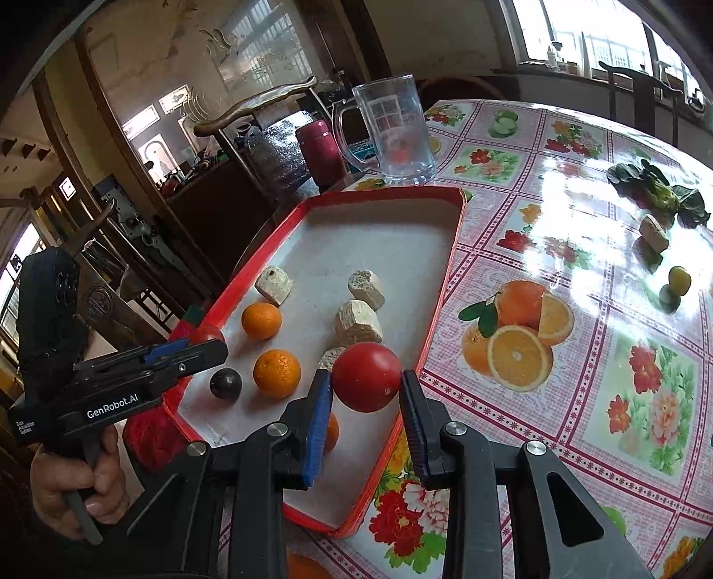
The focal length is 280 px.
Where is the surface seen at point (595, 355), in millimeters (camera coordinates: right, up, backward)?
(154, -33, -132)

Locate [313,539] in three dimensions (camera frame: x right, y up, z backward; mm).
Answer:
(-29, -139, -117)

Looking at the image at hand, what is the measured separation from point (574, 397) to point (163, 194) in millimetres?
1382

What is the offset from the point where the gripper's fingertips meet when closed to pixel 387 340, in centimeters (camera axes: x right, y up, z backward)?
(1.6, 1.2, -6.7)

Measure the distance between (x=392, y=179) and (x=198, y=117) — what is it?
14.928 feet

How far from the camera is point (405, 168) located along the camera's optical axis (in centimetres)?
32.8

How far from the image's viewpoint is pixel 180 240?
0.977 meters

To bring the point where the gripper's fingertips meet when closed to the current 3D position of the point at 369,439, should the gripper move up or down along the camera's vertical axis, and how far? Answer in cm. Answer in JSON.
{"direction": "down", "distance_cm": 4.4}

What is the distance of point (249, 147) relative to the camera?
614 mm

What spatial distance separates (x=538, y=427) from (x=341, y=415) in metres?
0.123

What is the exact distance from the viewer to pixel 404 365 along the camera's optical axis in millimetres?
178

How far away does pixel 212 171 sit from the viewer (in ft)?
2.978

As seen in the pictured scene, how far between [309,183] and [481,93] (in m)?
1.388

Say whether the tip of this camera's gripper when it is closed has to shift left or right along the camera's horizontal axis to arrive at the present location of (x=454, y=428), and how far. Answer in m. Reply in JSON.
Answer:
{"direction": "right", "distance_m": 0.028}

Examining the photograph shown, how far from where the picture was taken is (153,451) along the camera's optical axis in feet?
1.261

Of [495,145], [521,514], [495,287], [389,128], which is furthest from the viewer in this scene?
[495,145]

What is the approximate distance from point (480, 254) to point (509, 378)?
0.117 meters

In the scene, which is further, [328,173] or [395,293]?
[328,173]

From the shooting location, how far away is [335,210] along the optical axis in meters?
0.329

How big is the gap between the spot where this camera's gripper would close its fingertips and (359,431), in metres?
0.050

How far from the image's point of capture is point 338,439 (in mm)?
158

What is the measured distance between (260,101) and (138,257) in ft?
1.821

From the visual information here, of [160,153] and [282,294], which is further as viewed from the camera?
[160,153]

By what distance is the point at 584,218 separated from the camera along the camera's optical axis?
0.679 ft

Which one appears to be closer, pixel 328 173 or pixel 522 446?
pixel 522 446

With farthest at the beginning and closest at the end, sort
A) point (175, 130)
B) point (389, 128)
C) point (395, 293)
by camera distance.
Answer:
1. point (175, 130)
2. point (389, 128)
3. point (395, 293)

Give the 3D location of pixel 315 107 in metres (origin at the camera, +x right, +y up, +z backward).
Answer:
(-0.160, 0.666, -0.731)
